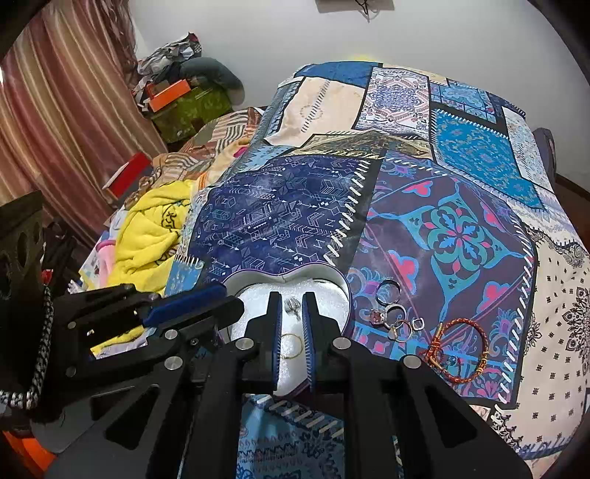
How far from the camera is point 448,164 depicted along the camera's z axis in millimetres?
271

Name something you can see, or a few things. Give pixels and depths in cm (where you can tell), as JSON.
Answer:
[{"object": "heart-shaped box", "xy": [334, 291], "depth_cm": 16.6}, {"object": "thin gold hoop", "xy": [291, 345]}, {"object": "patchwork bedspread", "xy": [461, 236], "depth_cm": 16.2}]

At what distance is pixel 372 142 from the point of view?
297 mm

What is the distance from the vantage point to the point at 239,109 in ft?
5.062

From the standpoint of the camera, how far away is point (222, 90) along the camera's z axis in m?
1.355

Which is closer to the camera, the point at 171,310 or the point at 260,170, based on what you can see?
the point at 171,310

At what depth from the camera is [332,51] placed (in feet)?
3.095

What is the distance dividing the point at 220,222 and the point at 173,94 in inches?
53.70

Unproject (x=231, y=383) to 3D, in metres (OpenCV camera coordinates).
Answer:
(-0.017, 0.042, 0.058)

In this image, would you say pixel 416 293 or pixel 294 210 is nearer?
pixel 416 293

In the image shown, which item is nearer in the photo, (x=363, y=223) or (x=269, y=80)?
(x=363, y=223)

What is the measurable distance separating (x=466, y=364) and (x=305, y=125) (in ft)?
1.661

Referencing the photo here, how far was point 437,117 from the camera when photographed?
376 mm

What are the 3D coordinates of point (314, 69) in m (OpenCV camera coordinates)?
(0.077, -0.507, 0.516)

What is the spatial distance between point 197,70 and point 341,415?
5.508 feet

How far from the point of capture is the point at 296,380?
13.1cm

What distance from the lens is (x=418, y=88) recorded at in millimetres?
417

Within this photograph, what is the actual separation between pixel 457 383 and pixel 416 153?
0.290 meters
